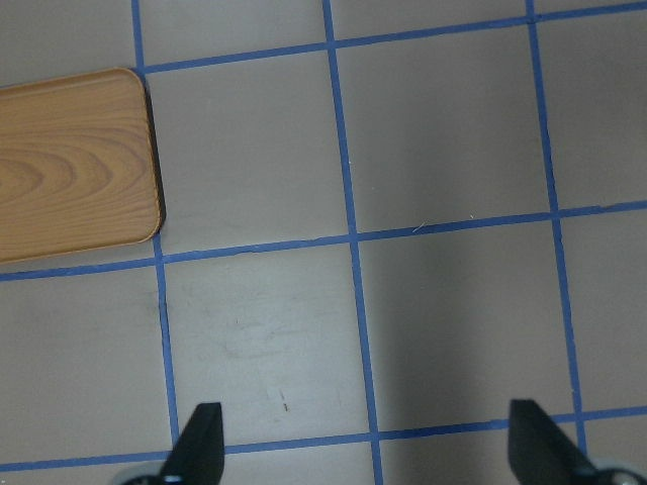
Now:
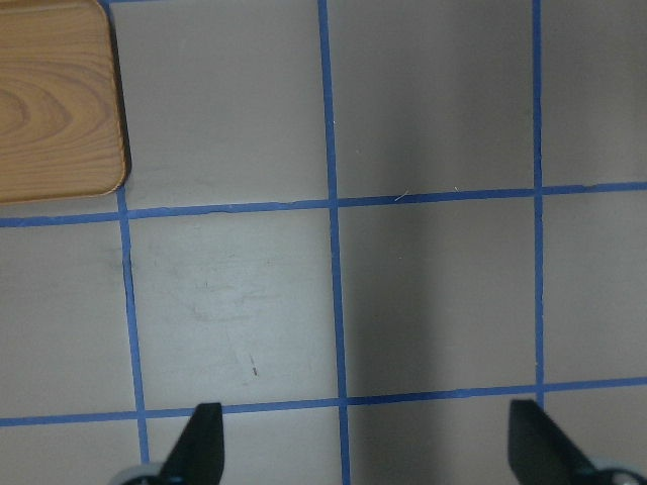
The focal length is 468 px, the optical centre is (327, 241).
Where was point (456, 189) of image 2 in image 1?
[472, 217]
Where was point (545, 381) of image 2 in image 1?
[584, 409]
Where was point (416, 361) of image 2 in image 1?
[446, 391]
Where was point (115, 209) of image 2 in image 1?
[152, 255]
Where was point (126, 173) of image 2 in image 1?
[161, 221]
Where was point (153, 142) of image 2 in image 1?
[185, 192]
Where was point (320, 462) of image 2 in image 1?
out of view
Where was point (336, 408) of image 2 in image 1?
[368, 444]
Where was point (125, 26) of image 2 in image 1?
[159, 92]
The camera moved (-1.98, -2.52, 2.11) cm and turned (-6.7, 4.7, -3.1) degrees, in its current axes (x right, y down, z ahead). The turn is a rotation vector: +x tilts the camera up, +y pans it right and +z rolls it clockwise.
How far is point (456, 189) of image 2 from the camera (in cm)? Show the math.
In image 1: (472, 217)
Lens distortion: small
Corrected for the turn = (472, 217) rotated by (6.7, -4.7, 3.1) degrees = (435, 170)
Parallax in x = 435 - 456 = -21 px
Pixels from centre = 435 - 327 = 108 px
Depth = (focal length * move right - pixels from centre * move ahead) / parallax = (468 * (-1.98) - 108 * 2.11) / (-21) = (-926.64 - 227.88) / (-21) = -1154.52 / (-21) = 55.0 cm
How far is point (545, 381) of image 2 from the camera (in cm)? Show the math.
In image 1: (584, 409)
Lens distortion: small
Corrected for the turn = (584, 409) rotated by (6.7, -4.7, 3.1) degrees = (521, 356)
Parallax in y = 356 - 381 = -25 px
Pixels from centre = 356 - 241 = 115 px
Depth = (focal length * move down - pixels from centre * move ahead) / parallax = (468 * (-2.52) - 115 * 2.11) / (-25) = (-1179.36 - 242.65) / (-25) = -1422.01 / (-25) = 56.9 cm
